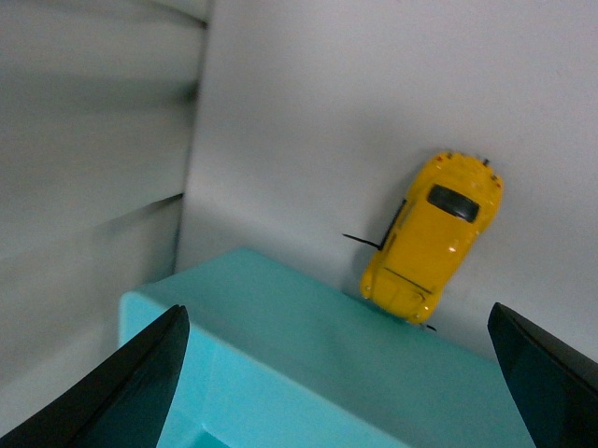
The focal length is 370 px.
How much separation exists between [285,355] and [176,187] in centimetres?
16.0

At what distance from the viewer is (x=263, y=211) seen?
0.276 meters

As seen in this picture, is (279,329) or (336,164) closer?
(279,329)

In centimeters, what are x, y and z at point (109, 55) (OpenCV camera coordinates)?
(-9.0, -8.3, 17.5)

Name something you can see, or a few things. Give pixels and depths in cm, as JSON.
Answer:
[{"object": "toy", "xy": [430, 238], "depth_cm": 18.9}]

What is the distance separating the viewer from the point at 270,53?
0.240m

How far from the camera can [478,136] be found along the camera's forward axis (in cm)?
20.7

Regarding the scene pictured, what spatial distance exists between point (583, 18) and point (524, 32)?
0.024 m

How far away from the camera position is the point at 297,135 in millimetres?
249

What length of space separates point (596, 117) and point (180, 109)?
23.9 centimetres

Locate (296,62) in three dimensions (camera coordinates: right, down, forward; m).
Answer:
(-0.001, -0.106, 0.235)

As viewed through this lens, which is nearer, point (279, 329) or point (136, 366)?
point (136, 366)

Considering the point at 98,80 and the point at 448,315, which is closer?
the point at 98,80

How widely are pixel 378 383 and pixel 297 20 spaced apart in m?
0.212

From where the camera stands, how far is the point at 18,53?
0.136m

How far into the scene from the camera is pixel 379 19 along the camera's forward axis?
210 mm

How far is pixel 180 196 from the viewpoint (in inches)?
11.73

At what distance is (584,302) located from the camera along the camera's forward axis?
0.688ft
